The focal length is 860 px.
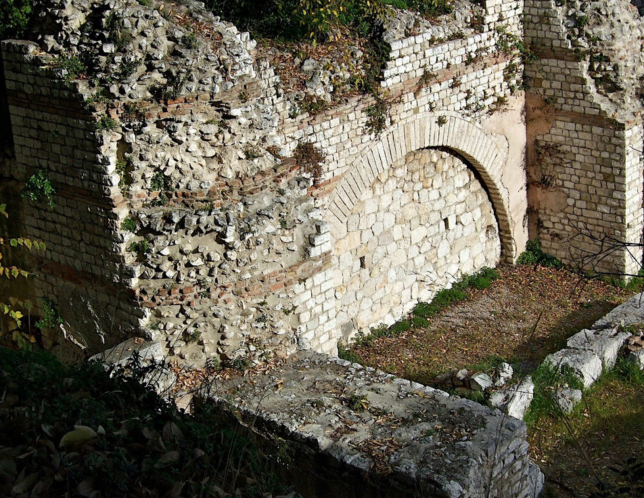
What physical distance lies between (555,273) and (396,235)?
2531 millimetres

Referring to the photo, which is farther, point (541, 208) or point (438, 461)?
point (541, 208)

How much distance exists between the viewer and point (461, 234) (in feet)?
35.2

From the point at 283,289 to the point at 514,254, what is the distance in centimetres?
503

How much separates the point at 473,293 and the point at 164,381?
16.2ft

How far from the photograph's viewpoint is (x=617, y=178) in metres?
10.6

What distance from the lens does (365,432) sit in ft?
20.3

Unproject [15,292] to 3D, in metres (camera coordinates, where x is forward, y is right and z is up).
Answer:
(8.56, -3.09, -0.44)

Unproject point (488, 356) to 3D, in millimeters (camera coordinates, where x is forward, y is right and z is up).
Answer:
(9116, 1743, -1120)

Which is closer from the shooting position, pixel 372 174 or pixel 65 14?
pixel 65 14

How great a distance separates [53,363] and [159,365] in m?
0.73

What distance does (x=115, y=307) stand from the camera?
714 cm

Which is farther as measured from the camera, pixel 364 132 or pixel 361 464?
pixel 364 132

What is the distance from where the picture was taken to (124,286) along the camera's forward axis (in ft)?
22.7

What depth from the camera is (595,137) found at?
1061cm

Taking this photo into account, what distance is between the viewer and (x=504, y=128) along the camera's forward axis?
35.3ft

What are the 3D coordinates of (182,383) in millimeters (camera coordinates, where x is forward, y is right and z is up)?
(6843, -1110, -1075)

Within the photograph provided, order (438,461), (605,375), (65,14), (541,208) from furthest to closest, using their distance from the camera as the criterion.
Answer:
(541,208) > (605,375) > (65,14) > (438,461)

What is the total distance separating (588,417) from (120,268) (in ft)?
14.7

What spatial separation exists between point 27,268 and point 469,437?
455cm

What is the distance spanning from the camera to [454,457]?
5914mm

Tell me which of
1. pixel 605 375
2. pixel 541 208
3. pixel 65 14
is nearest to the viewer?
pixel 65 14

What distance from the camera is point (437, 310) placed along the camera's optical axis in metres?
10.2
